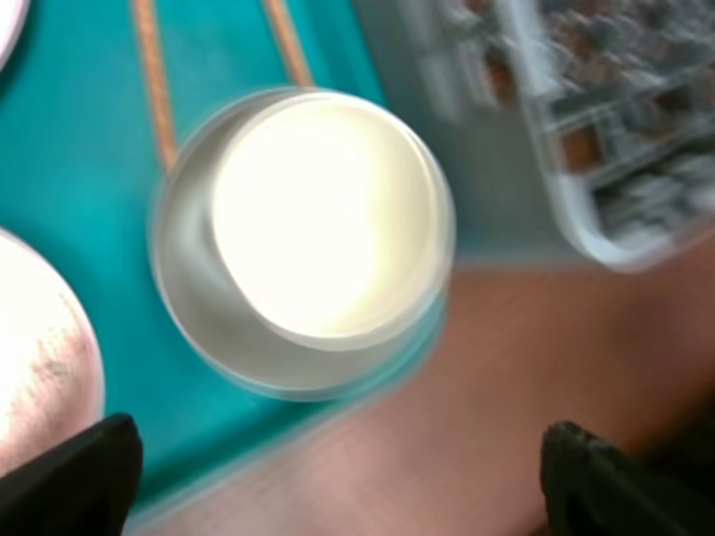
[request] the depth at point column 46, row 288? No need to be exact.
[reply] 17 centimetres
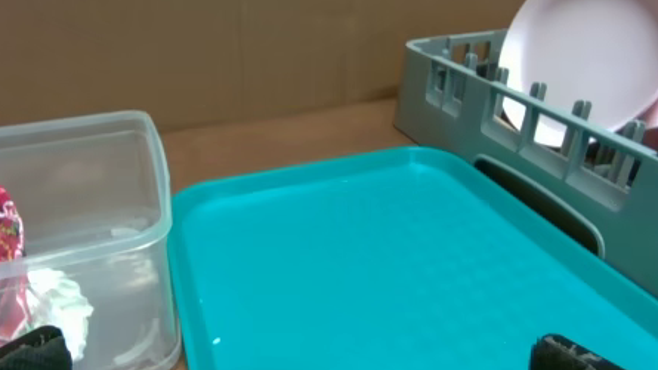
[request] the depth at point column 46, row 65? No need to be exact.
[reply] 51 centimetres
